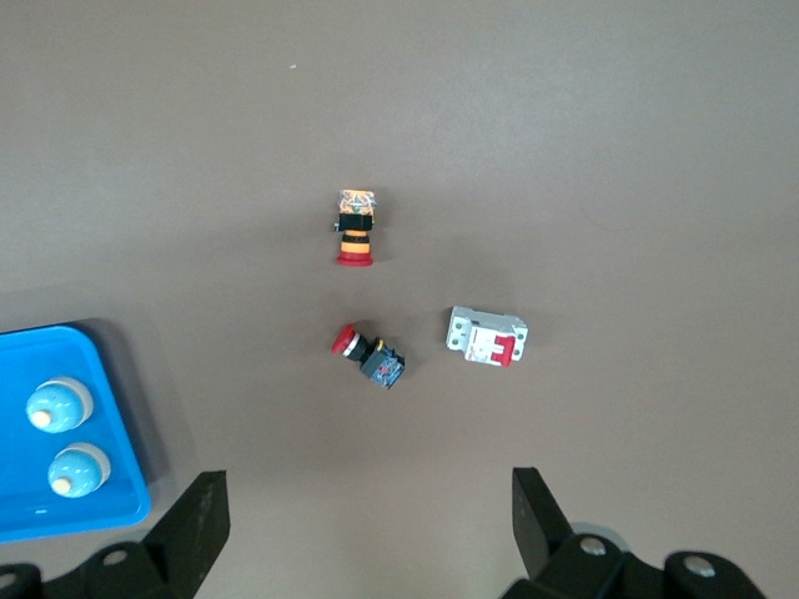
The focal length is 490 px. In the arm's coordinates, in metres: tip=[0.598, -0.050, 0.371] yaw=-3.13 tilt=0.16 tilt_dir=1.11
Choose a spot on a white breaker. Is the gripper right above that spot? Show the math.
White breaker: pixel (490, 337)
Going straight down, the gripper lands at: (413, 269)
Error right in the image ≈ 0.077 m
Error up in the image ≈ -0.055 m
Image right, in the arm's axes = (cos(yaw), sin(yaw)) = (cos(-3.13), sin(-3.13)) = (-1.000, -0.012)
Image up, in the arm's axes = (-sin(yaw), cos(yaw)) = (0.012, -1.000)
Move = error right · image right + error up · image up = 0.077 · (-1.000, -0.012) + (-0.055) · (0.012, -1.000) = (-0.078, 0.054) m
Goal = tip + move = (0.598, -0.050) + (-0.078, 0.054) = (0.520, 0.004) m
Length of the move = √((-0.078)² + 0.054²) = 0.095 m
Lined up (within 0.02 m)? 0.095 ≥ 0.02, so no
